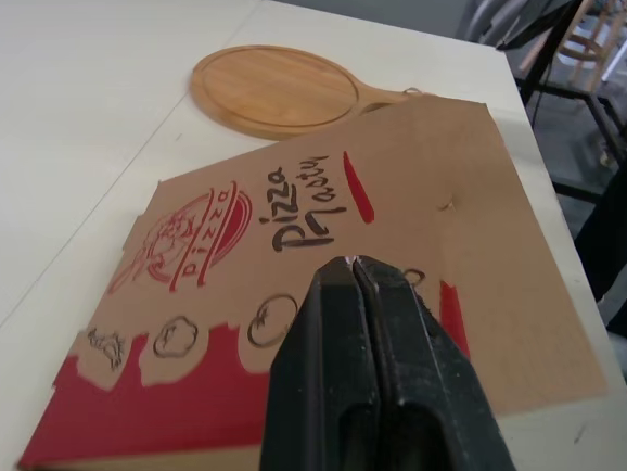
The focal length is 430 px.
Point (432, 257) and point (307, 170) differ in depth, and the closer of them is point (432, 257).
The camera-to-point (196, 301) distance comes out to 194 millimetres.
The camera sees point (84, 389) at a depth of 202 millimetres.
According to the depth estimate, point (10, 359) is 232 millimetres from the camera.
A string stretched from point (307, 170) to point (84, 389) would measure 149 millimetres.
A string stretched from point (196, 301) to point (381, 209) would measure 92 millimetres.
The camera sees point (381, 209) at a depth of 170 millimetres.
